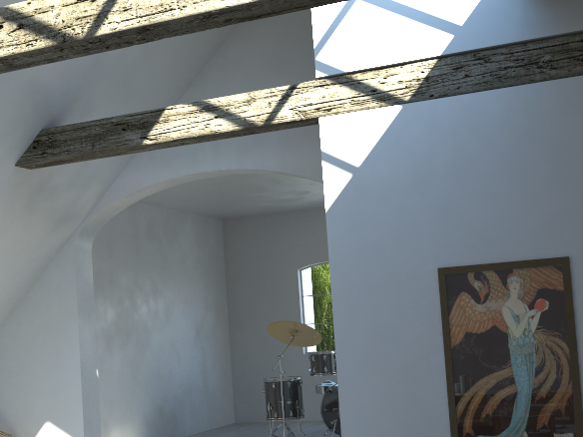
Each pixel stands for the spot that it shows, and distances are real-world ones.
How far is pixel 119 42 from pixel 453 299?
2.43m

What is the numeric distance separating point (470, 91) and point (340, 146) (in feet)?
2.75

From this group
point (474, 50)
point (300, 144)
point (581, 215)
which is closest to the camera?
point (581, 215)

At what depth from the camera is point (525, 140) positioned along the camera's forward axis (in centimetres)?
510

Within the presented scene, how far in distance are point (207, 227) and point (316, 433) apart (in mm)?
3409

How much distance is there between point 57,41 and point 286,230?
8.70 meters

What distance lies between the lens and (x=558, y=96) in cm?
505

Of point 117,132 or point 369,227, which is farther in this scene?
point 117,132

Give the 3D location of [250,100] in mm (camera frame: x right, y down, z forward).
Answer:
(-269, -762, 5776)

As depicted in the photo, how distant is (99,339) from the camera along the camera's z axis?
31.6ft

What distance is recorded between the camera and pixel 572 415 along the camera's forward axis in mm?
4854

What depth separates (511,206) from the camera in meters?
5.09

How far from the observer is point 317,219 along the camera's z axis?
12.4m

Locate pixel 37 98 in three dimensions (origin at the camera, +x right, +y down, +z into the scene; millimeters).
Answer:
(-1739, -821, 6091)

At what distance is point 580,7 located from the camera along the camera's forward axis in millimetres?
5060

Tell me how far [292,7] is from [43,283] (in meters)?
4.83

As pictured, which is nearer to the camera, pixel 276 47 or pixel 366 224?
pixel 366 224

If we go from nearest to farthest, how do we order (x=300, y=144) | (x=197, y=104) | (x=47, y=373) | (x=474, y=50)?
(x=474, y=50) → (x=197, y=104) → (x=300, y=144) → (x=47, y=373)

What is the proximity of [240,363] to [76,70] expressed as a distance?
282 inches

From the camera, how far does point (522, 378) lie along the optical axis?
4968 mm

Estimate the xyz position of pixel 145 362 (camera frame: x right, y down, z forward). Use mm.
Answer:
(-1746, 1721, 10459)

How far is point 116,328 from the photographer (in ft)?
32.7

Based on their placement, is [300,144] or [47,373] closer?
[300,144]
